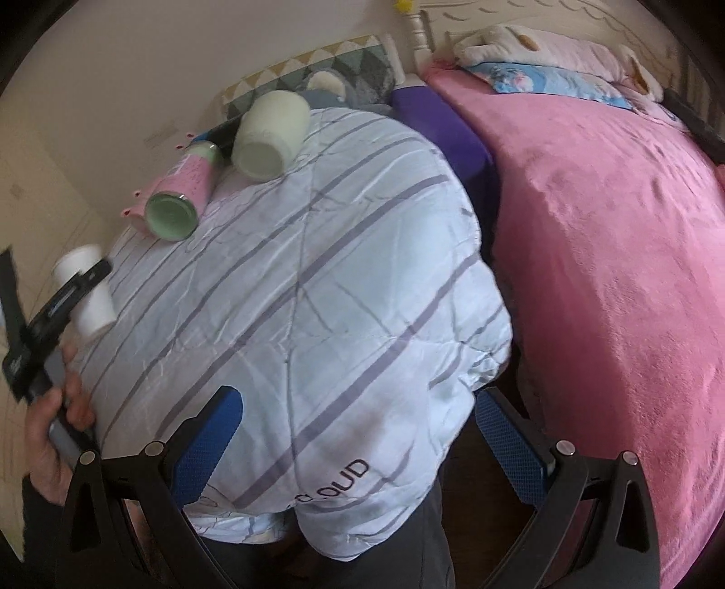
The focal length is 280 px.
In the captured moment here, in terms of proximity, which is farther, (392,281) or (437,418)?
(437,418)

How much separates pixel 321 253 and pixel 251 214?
10.4 cm

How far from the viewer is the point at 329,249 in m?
0.169

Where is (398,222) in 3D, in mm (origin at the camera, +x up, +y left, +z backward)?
(56, -26, -171)

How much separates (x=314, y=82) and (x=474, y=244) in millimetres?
875

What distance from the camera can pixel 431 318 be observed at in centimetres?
16.2

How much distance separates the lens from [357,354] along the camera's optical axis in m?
0.137

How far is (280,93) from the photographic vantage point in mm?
240

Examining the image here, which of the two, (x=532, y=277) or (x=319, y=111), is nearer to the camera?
(x=319, y=111)

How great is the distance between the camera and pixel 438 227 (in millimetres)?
177

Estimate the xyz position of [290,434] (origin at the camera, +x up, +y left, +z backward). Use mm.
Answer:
(-59, 32, -123)

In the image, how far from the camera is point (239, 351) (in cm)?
14.8

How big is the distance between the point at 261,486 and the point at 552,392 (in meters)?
0.438

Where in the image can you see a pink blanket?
(611, 227)

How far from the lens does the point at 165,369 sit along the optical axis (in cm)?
16.2

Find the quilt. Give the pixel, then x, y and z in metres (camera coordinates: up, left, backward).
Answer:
[317,295], at (0.009, 0.022, -0.154)

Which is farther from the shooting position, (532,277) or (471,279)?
(532,277)

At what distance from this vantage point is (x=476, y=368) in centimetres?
28.7

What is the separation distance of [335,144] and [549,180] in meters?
0.368
